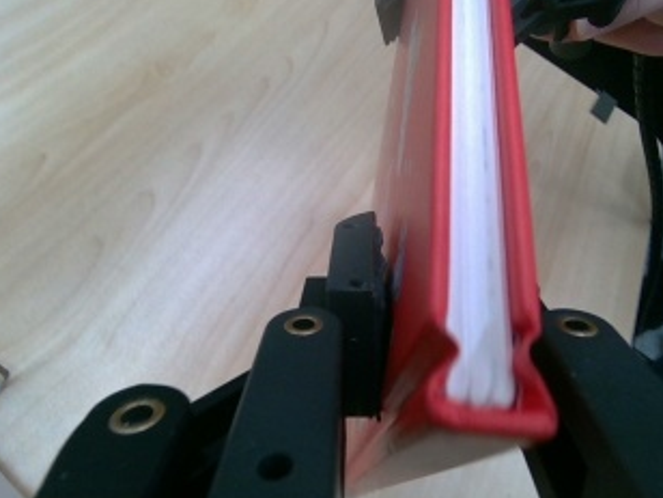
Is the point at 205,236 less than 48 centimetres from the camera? yep
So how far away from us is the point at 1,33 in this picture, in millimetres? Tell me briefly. The distance from the camera to the point at 1,33 is 327 millimetres.
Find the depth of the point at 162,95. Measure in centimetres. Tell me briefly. Along the camera's viewing axis, the point at 162,95 is 33.9 centimetres out.
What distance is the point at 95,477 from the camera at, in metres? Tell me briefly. Relative to the camera, the point at 95,477 sits at a depth of 0.052 metres.
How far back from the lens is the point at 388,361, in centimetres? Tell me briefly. Seen from the camera, the point at 388,361 lies at a depth of 8.2 centimetres.
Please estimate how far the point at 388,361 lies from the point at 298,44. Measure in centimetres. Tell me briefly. The point at 298,44 lies at a distance from the point at 388,361 of about 37.3 centimetres.
